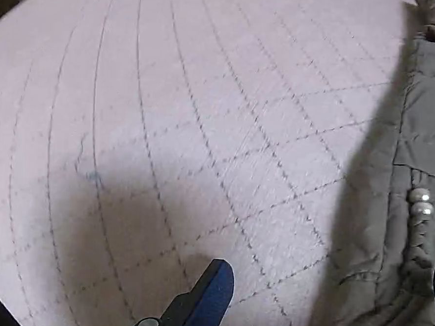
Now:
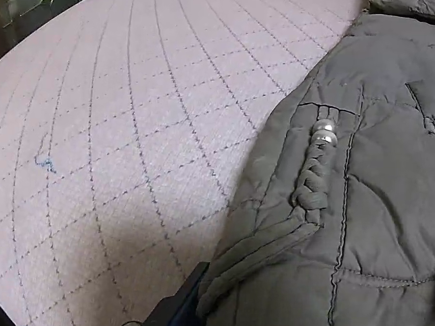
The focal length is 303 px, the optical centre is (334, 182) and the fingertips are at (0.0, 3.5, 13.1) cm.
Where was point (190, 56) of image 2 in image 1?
[253, 59]
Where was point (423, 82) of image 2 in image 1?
out of view
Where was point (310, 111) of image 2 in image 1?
[405, 174]
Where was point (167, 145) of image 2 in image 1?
[252, 177]
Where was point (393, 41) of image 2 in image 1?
out of view
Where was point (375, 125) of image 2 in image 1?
out of view
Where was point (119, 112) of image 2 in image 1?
[181, 122]
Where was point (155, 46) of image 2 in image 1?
[209, 37]
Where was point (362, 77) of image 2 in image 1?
out of view
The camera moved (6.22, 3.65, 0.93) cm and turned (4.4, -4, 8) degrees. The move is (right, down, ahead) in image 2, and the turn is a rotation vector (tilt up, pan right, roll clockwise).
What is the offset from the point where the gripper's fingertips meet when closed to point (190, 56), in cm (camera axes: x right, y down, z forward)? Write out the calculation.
Same point in image 1: (253, 59)
Lens distortion: too large to triangulate
Estimated depth ≈ 21.8 cm
Right of the camera ≈ -12.1 cm
Down from the camera ≈ -10.6 cm
From the fingertips = (right, down, depth) - fingertips = (-12.1, -10.6, 21.8) - (0.0, 3.5, 13.1) = (-12.1, -14.1, 8.7) cm
Is that point where the fingertips would close? no
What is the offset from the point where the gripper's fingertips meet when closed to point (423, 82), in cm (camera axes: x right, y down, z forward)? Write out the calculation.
Same point in image 1: out of view, so can't triangulate
Estimated depth ≈ 18.9 cm
Right of the camera ≈ 6.0 cm
Down from the camera ≈ -6.7 cm
From the fingertips = (right, down, depth) - fingertips = (6.0, -6.7, 18.9) - (0.0, 3.5, 13.1) = (6.0, -10.2, 5.8) cm
Is that point where the fingertips would close? no
